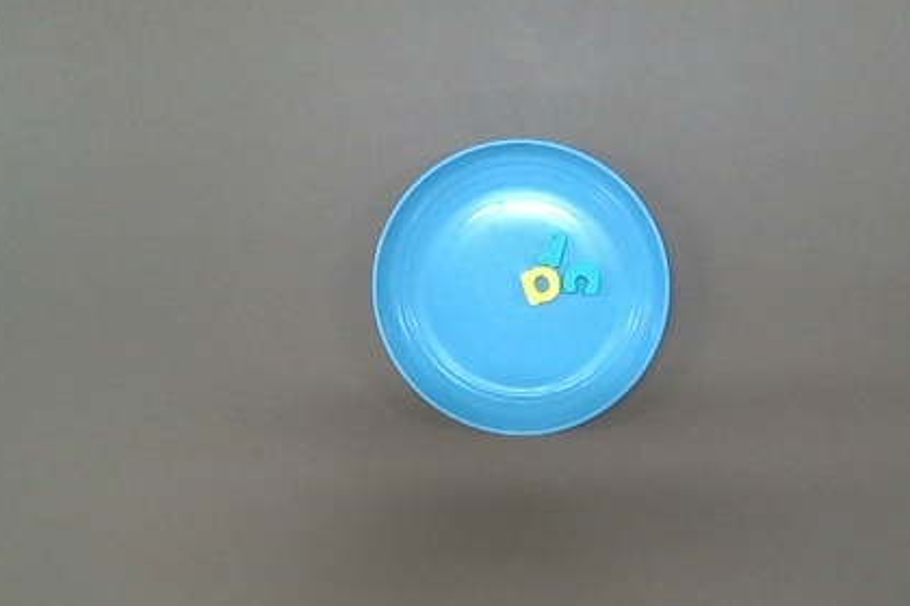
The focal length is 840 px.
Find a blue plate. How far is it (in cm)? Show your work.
Pixel: (518, 269)
Edges: (373, 287), (668, 287)
Apparent size = 668 - 373 = 295 px
Physical size ~ 19.6 cm
Depth = focal length * physical size / apparent size = 840 * 19.6 / 295 = 55.8 cm
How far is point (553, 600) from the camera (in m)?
0.61
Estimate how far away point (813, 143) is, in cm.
55.6
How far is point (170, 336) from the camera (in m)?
0.60
